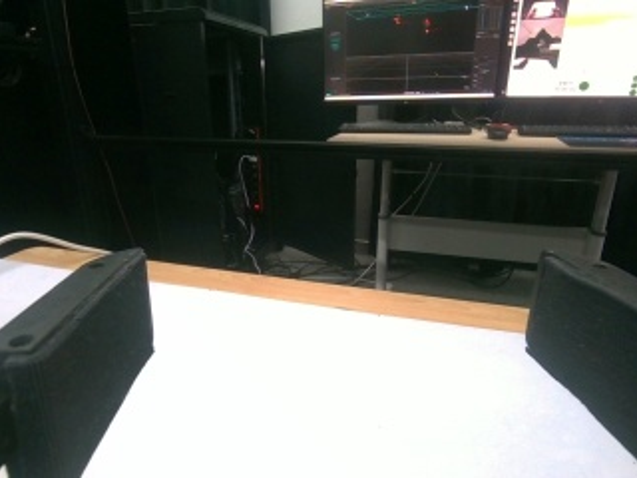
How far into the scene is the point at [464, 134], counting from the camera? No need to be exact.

Roughly 149cm

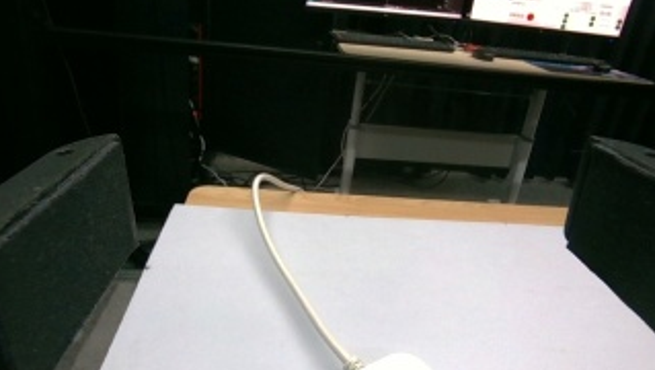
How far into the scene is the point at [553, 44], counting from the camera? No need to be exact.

Roughly 206cm

